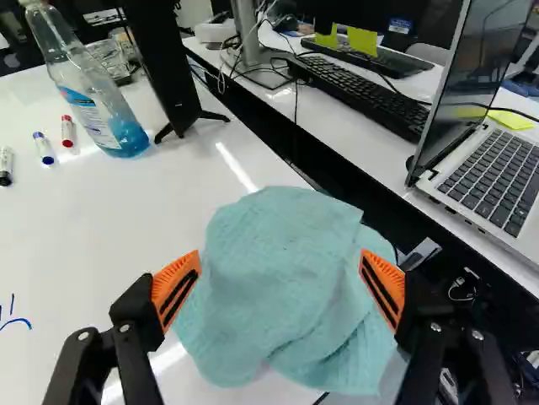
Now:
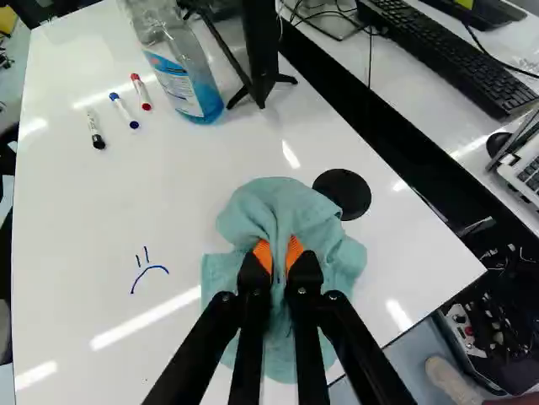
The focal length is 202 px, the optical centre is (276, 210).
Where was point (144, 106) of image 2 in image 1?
[65, 143]
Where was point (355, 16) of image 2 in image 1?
[286, 71]
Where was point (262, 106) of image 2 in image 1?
[181, 136]
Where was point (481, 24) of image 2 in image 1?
[394, 73]
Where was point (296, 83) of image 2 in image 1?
[228, 121]
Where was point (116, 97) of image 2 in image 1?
[39, 136]
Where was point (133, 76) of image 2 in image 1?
[64, 117]
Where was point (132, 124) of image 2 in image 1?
[45, 159]
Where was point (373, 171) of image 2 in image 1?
hidden
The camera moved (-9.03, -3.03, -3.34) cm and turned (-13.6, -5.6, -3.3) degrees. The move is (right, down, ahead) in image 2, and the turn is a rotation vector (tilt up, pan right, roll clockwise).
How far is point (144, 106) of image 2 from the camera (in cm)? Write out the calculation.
Match in image 1: (65, 143)
Lens distortion: too large to triangulate
Depth ≈ 40.1 cm
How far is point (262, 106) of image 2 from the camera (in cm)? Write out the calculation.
Match in image 1: (181, 136)
Lens distortion: small
Without the rotation = (181, 136) rotated by (13.6, 5.6, 3.3) degrees = (200, 74)
Parallax in x = 200 - 262 = -62 px
Pixels from centre = 200 - 276 = -76 px
Depth = (focal length · move right - pixels from centre · move ahead) / parallax = (202 · (-9.03) - (-76) · (-3.34)) / (-62) = (-1824.06 - 253.84) / (-62) = -2077.9 / (-62) = 33.5 cm
